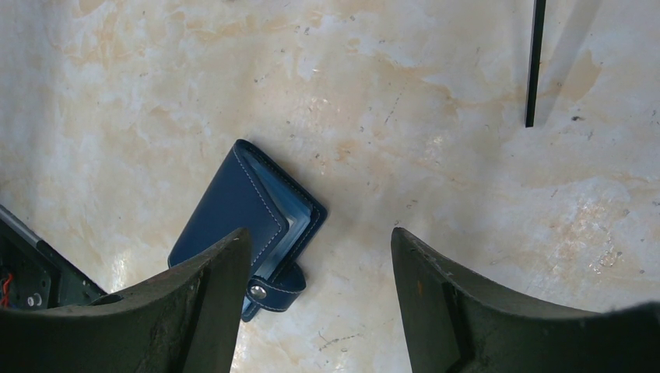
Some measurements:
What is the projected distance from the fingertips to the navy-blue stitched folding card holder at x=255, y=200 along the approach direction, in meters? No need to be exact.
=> 0.04 meters
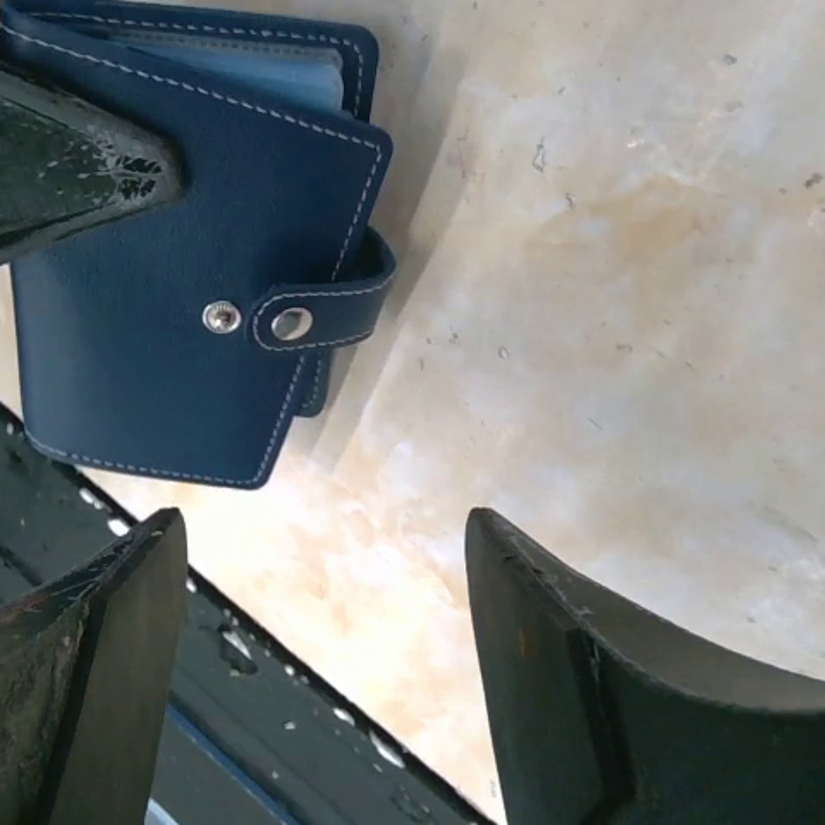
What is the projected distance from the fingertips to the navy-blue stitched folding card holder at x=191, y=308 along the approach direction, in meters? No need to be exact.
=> 0.05 meters
